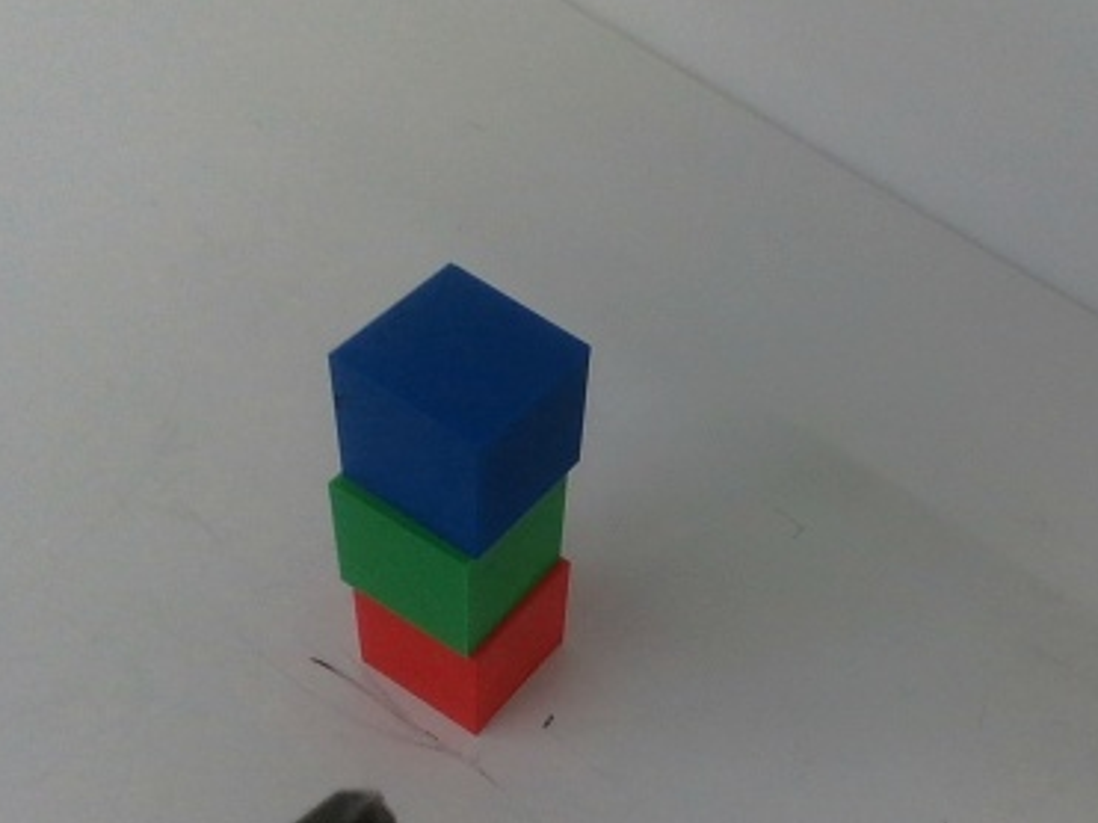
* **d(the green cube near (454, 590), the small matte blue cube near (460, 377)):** 2.9 inches
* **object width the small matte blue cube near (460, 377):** 2.8 inches
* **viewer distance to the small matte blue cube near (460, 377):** 14.1 inches
